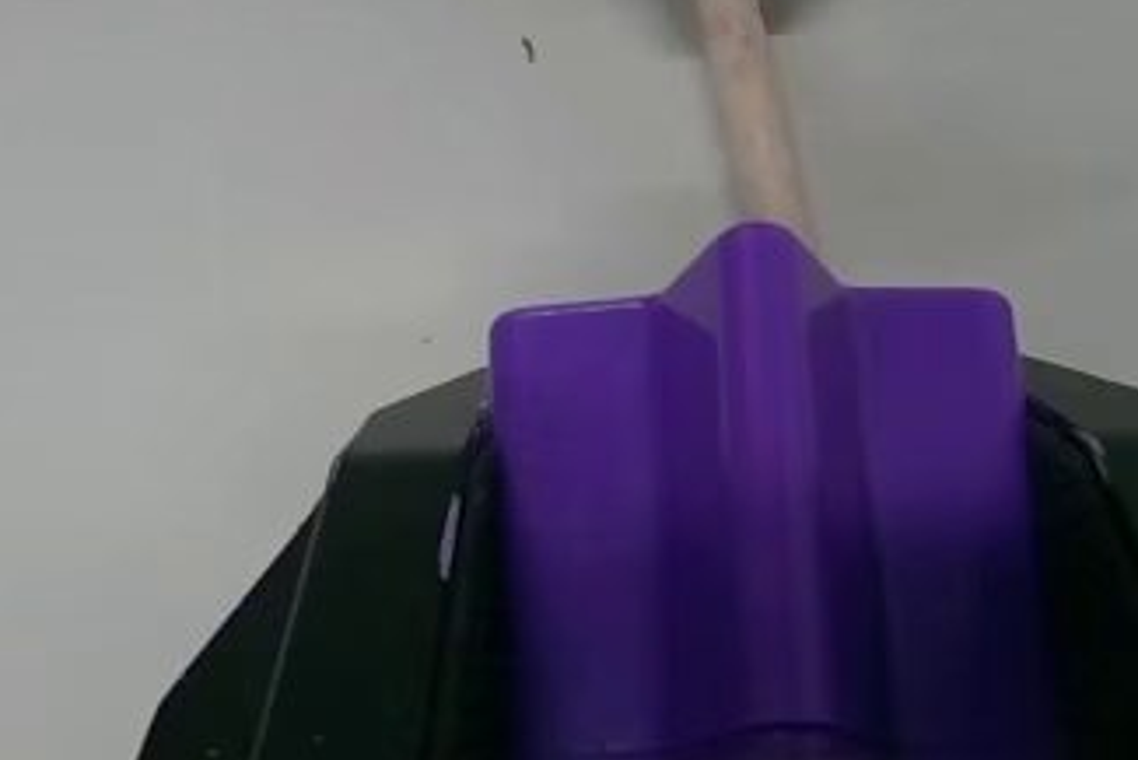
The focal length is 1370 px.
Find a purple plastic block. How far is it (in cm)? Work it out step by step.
Location: (772, 579)
Endpoints: (506, 519), (1027, 489)
Apparent size = √((1027 - 506)² + (519 - 489)²) = 522 px
Physical size ≈ 3.0 cm
Depth = focal length × physical size / apparent size = 1370 × 3.0 / 522 = 7.9 cm
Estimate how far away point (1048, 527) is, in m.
0.077
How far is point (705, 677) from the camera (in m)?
0.074
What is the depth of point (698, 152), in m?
0.115
